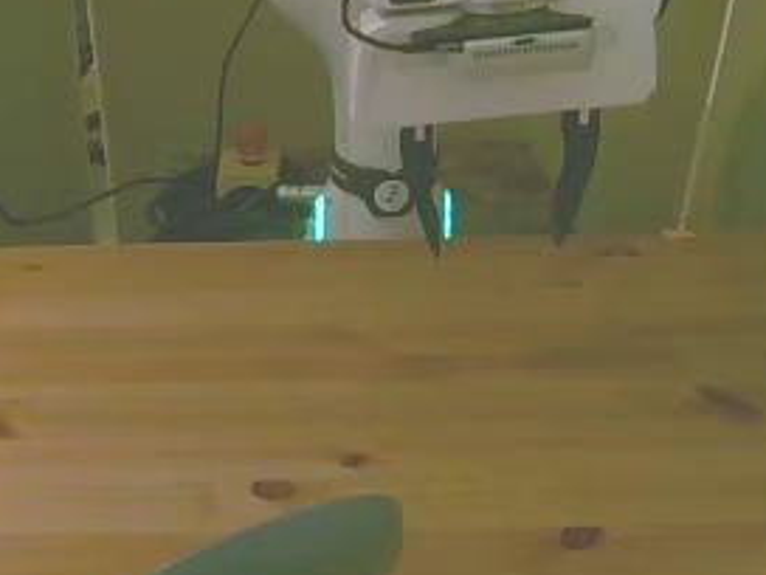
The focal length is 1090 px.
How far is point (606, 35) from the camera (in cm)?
68.4
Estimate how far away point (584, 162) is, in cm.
72.8
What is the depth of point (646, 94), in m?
0.699
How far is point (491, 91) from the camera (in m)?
0.699
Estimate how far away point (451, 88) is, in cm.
69.9
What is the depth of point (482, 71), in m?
0.693
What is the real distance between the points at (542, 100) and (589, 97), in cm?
3.0
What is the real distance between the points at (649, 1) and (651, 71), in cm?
4.4
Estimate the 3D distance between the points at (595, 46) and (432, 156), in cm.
12.1
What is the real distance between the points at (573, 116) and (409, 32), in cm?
12.9
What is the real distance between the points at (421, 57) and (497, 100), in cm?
5.7
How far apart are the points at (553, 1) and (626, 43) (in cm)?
5.6
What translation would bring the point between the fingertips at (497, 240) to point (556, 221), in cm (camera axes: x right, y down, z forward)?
3.9, -1.3, -0.8
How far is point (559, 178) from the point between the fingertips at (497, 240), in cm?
6.0
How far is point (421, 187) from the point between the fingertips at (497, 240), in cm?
7.4
